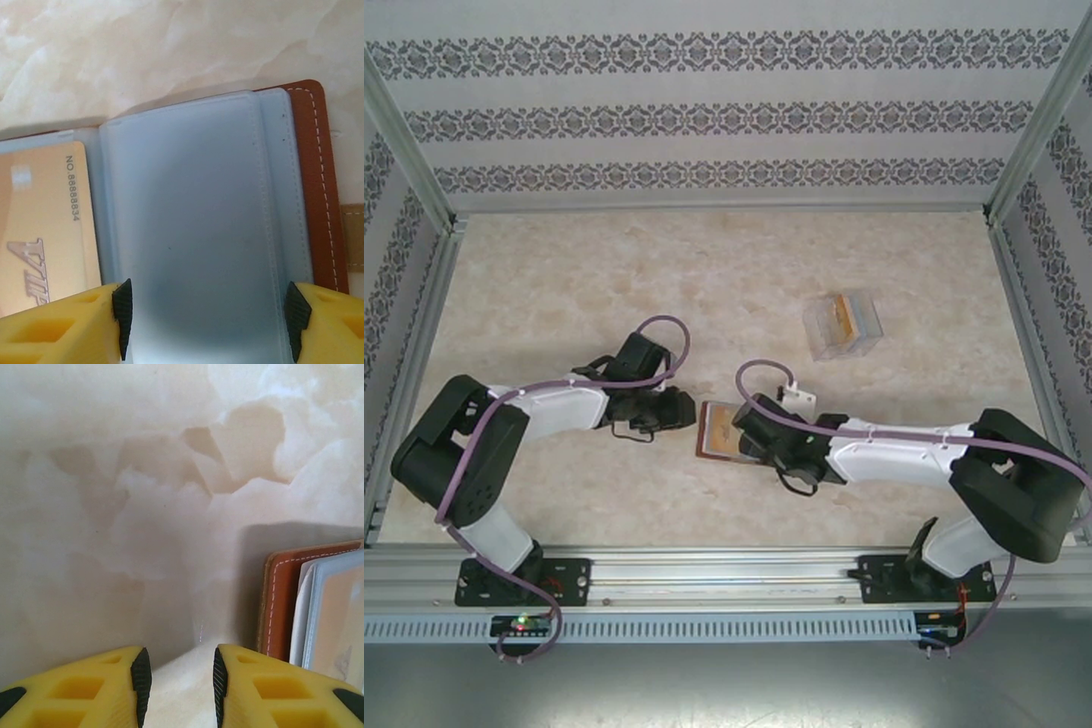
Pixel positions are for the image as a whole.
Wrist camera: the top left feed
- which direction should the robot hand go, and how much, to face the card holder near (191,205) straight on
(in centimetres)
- 0.5 centimetres to the left, 2.3 centimetres up
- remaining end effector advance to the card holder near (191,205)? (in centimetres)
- 1.8 centimetres
